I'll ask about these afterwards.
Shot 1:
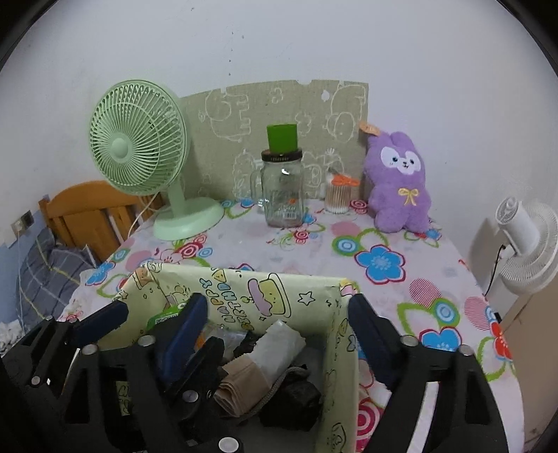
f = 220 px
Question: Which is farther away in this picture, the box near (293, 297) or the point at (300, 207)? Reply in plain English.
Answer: I'd go with the point at (300, 207).

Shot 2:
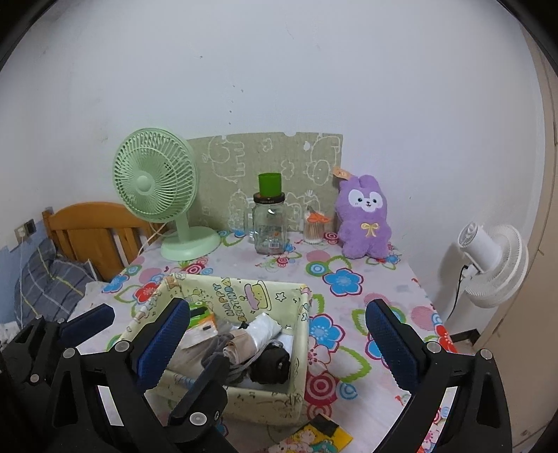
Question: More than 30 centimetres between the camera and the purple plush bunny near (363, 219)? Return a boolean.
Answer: true

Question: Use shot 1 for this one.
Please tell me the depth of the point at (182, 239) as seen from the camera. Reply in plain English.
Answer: 40.1 centimetres or so.

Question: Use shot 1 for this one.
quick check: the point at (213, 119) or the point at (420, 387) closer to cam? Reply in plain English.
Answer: I'd say the point at (420, 387).

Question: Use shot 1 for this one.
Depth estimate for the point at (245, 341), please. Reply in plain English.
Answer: It's about 17.3 centimetres away.

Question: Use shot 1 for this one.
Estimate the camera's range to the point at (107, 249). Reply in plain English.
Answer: 68.9 centimetres or so.

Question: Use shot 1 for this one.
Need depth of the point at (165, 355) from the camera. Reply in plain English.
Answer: Looks like 6.0 centimetres.

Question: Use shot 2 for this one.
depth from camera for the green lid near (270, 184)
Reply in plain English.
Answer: It's 46.0 centimetres away.

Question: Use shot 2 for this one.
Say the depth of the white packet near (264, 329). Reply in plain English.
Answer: Estimated at 24.2 centimetres.

